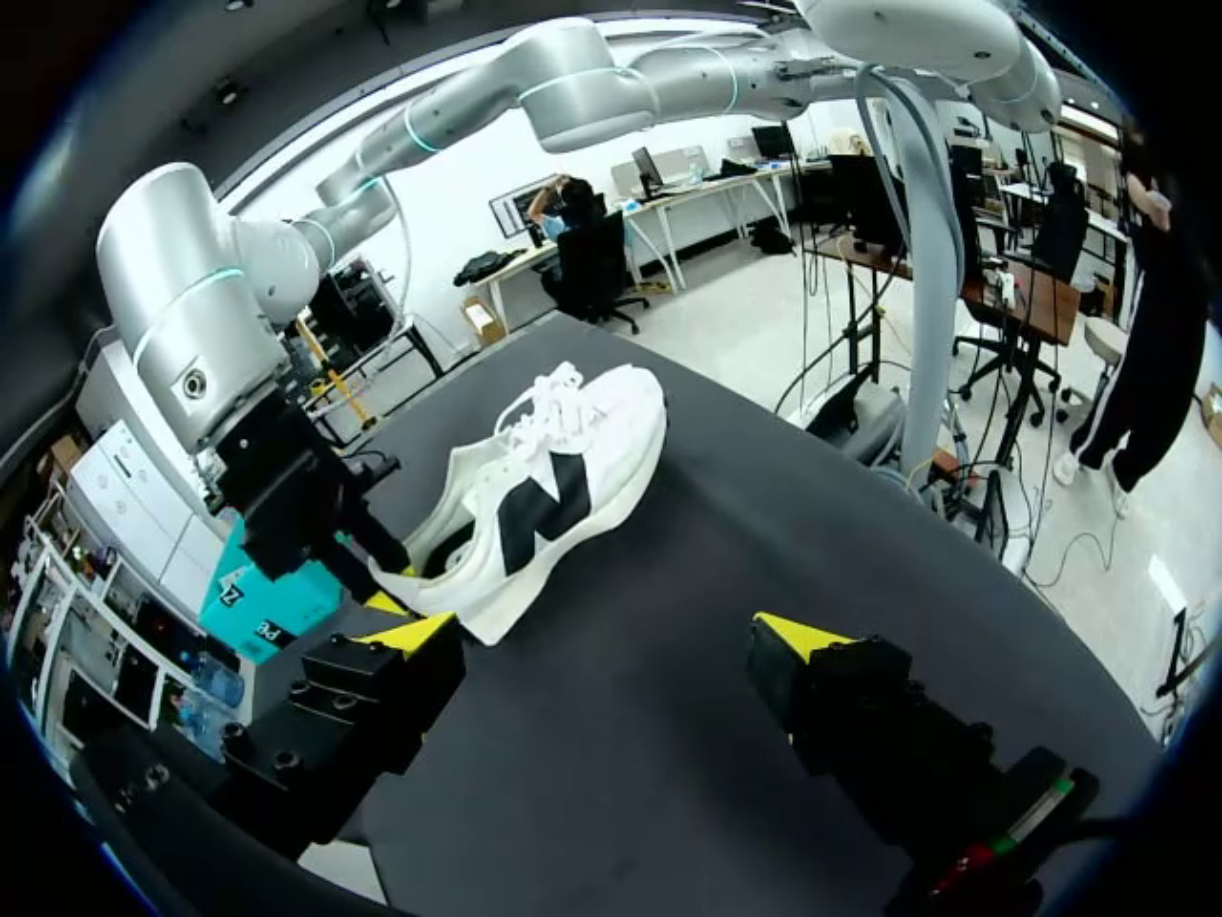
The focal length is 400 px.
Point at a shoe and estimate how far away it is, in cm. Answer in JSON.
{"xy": [558, 476], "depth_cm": 30.6}
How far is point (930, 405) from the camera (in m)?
0.623
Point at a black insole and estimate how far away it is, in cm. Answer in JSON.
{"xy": [440, 554], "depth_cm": 32.0}
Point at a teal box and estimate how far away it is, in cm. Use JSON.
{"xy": [291, 610], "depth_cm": 47.3}
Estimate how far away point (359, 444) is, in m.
0.987
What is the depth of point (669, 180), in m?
2.989
